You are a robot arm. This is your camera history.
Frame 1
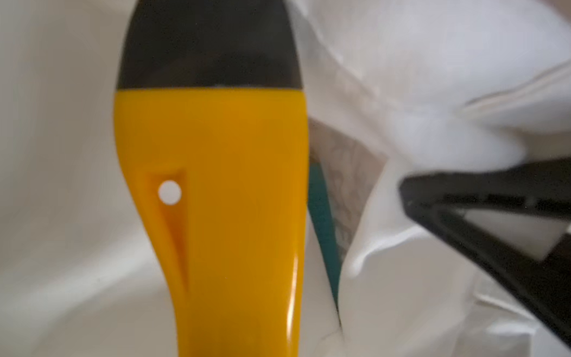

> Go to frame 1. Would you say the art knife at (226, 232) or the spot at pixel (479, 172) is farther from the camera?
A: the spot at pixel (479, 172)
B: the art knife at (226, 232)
A: the spot at pixel (479, 172)
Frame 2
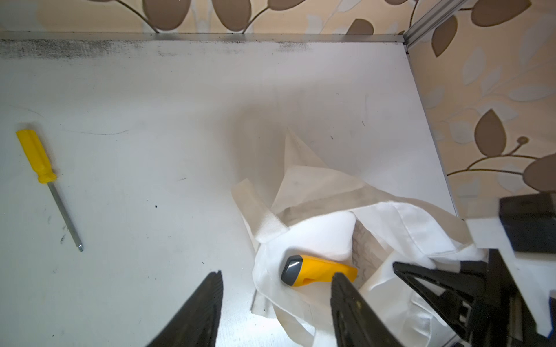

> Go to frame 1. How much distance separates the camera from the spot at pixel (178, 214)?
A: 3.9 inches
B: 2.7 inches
B: 2.7 inches
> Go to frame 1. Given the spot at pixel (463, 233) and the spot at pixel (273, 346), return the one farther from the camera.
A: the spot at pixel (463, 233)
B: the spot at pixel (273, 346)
A: the spot at pixel (463, 233)
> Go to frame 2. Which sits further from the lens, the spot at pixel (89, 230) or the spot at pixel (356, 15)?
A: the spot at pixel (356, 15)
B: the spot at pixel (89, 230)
A: the spot at pixel (356, 15)
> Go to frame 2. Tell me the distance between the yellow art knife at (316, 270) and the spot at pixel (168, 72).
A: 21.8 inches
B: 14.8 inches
B: 14.8 inches
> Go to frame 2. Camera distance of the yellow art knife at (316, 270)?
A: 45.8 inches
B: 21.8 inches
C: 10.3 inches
C: 10.3 inches
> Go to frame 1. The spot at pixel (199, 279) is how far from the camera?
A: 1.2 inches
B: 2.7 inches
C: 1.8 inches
B: 2.7 inches
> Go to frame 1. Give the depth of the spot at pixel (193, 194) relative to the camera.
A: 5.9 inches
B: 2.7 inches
B: 2.7 inches
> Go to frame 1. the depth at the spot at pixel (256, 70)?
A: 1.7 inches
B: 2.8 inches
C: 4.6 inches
B: 2.8 inches
